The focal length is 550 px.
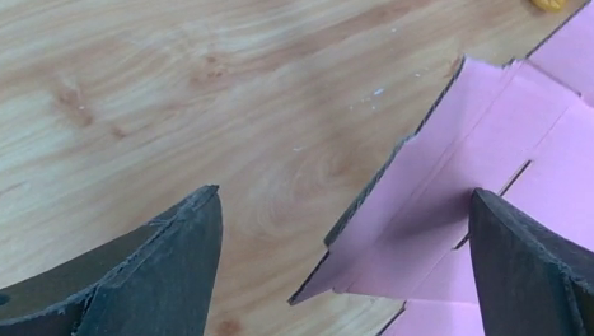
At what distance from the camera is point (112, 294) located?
0.277 feet

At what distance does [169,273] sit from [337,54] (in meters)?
0.320

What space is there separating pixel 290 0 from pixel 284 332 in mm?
233

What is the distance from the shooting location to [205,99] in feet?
1.229

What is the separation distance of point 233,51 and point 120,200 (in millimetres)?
124

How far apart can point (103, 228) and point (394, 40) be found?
0.814ft

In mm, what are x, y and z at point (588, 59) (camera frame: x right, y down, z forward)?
(82, -30, 145)

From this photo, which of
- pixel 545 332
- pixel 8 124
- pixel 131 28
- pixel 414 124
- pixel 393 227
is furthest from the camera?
pixel 414 124

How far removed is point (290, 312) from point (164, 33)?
0.667 ft

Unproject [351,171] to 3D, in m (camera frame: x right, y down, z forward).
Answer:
(0.040, 0.002, 0.397)

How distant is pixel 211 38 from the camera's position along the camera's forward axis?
1.252 ft

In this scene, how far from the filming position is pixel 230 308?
14.17 inches

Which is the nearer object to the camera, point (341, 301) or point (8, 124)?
point (8, 124)

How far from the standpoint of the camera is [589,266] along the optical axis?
0.299 ft

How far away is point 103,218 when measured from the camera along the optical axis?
34.7 centimetres

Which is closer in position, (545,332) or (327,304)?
(545,332)

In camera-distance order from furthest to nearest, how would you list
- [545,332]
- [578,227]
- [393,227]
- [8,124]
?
[8,124] → [578,227] → [393,227] → [545,332]

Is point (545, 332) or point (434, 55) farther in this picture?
point (434, 55)

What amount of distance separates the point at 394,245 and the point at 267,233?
0.709ft

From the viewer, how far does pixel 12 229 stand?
0.333m

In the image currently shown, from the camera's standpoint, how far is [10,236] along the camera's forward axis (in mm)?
332

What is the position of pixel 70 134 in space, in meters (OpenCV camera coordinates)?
(-0.137, -0.021, 0.349)

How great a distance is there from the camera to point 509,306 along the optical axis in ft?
0.366
